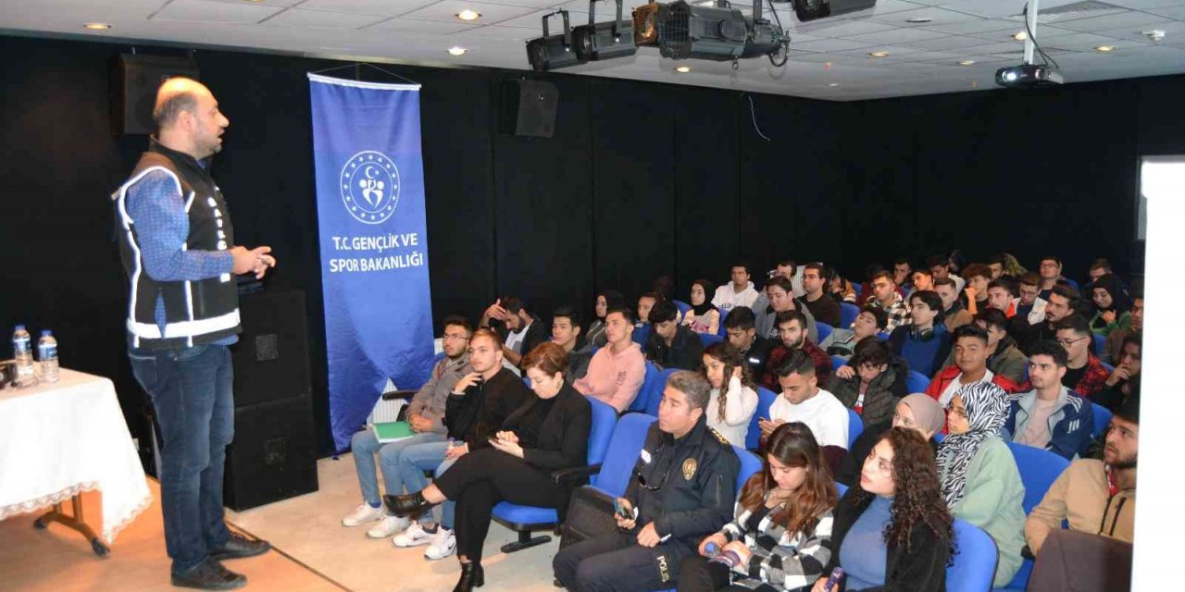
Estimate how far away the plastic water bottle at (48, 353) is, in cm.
450.4
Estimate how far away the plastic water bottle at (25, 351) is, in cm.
443.8
